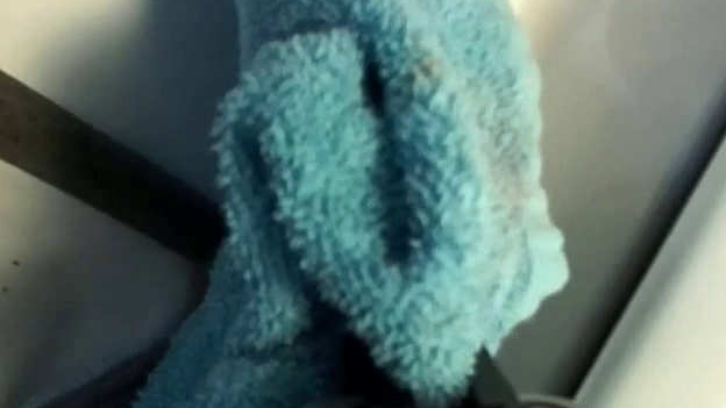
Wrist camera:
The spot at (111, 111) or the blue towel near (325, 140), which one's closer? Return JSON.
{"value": "blue towel near (325, 140)"}

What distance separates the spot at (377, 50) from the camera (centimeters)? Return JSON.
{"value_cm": 14.0}

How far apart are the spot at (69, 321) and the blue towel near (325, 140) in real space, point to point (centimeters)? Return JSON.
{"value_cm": 14.2}

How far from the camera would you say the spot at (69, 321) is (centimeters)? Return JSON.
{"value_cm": 24.3}

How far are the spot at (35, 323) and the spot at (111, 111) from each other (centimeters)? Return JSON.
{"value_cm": 6.7}

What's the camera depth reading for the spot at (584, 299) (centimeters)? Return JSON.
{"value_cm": 25.2}

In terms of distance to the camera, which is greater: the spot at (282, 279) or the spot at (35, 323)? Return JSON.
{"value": "spot at (35, 323)"}

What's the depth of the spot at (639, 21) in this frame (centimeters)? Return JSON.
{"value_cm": 29.8}

